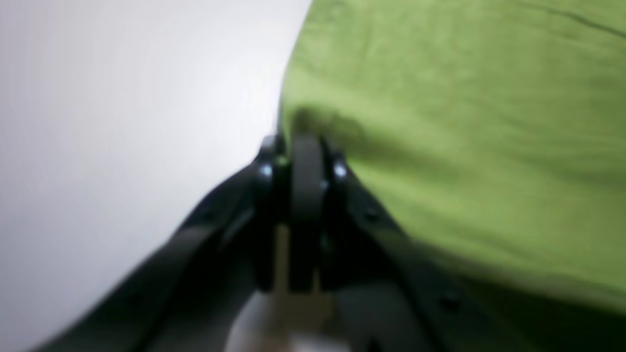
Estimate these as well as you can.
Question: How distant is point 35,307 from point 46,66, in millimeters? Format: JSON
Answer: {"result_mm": 116}

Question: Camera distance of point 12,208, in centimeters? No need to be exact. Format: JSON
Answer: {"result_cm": 15}

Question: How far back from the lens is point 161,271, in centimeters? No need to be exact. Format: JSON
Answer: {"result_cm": 6}

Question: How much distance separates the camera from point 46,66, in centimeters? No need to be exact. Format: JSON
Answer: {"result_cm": 18}

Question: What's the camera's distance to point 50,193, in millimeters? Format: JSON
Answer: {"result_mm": 152}

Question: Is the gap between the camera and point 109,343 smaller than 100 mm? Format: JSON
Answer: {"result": true}

